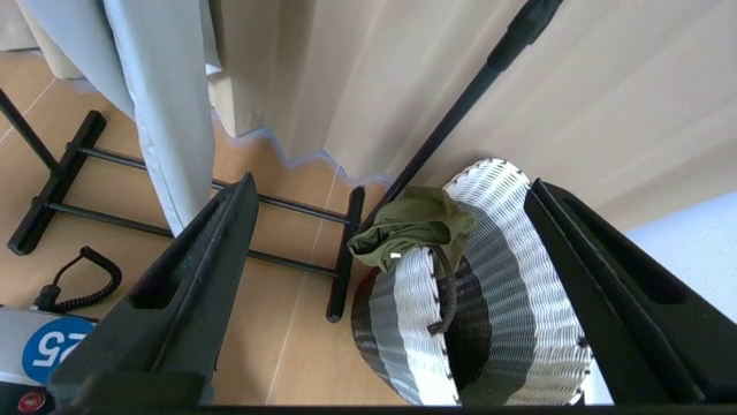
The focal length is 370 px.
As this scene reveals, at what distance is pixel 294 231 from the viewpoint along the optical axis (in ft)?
3.44

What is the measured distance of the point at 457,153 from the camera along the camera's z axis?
0.99 m

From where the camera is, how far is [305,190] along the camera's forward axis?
43.11 inches

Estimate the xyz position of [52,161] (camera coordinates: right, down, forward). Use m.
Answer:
(-0.729, -0.112, 0.846)

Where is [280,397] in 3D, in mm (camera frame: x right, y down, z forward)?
(-214, 457, 909)

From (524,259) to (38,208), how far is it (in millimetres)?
1129

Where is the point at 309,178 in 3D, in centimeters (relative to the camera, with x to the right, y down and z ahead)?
(-17.4, -9.5, 111.0)

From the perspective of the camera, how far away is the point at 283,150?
109.4cm

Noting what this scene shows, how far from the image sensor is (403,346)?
2.362 feet

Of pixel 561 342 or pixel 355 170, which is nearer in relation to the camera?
pixel 561 342

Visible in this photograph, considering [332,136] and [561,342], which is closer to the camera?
[561,342]

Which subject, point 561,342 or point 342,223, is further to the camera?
point 342,223

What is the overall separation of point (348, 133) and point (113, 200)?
2.049 feet

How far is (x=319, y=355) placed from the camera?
3.182ft

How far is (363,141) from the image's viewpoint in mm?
1034

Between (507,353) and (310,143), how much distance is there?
74.9 centimetres

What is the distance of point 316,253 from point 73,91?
77.6 centimetres

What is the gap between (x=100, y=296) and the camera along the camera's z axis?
854 millimetres

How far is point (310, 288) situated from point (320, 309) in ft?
0.20

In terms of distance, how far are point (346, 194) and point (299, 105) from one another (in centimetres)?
31.9

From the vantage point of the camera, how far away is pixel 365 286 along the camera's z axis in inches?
37.98
